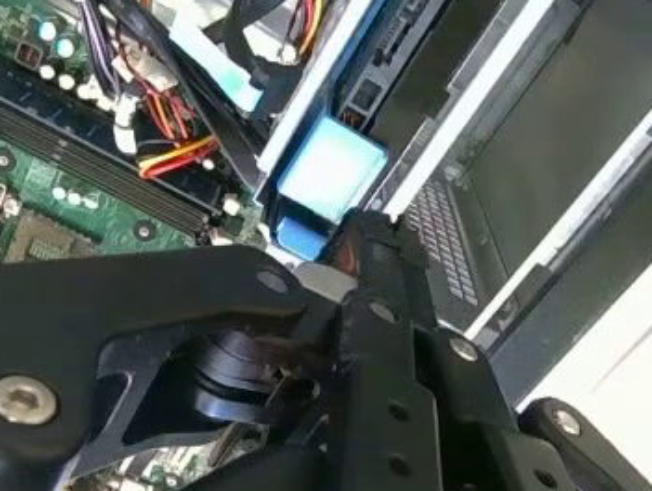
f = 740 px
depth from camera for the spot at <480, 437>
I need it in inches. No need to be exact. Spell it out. Four inches
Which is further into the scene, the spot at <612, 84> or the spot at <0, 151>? The spot at <0, 151>
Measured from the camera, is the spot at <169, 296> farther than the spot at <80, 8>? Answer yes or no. No
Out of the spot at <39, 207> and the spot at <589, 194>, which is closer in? The spot at <589, 194>
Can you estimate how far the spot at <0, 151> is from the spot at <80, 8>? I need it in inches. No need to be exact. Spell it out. Five inches
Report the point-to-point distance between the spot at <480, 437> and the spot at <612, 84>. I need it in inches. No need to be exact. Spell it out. Eight inches
